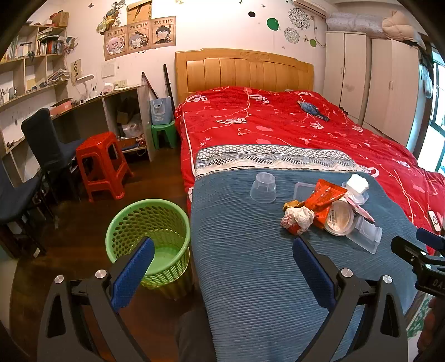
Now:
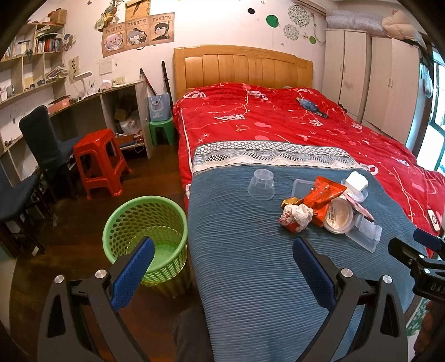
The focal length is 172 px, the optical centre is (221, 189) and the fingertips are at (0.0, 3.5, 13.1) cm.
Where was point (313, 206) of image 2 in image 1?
[314, 209]
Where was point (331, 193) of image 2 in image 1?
[332, 196]
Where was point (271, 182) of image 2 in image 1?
[272, 185]
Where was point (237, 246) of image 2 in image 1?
[240, 248]
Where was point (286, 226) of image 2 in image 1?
[288, 228]
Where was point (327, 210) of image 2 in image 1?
[328, 213]
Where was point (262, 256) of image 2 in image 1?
[265, 257]
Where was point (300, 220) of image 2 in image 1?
[302, 223]
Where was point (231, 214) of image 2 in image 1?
[234, 217]
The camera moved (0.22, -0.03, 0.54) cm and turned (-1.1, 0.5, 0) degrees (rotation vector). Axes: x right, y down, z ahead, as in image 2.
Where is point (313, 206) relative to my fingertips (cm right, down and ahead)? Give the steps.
Same point in image 1: (314, 209)
Lens distortion: too large to triangulate
Depth ~ 29.1 cm
Right of the camera ~ 17.3 cm
Down from the camera ~ 3.3 cm
From the fingertips = (right, down, depth) - fingertips = (17.3, 3.3, 29.1) - (0.0, 3.5, 13.1) = (17.3, -0.2, 16.0) cm
Between the fingers? no
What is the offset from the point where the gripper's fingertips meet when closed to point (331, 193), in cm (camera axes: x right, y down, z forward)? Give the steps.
Same point in image 1: (332, 196)
Lens distortion: too large to triangulate
Depth ~ 28.0 cm
Right of the camera ~ 21.1 cm
Down from the camera ~ 0.9 cm
From the fingertips = (right, down, depth) - fingertips = (21.1, 0.9, 28.0) - (0.0, 3.5, 13.1) = (21.1, -2.6, 14.9) cm
Between the fingers? no
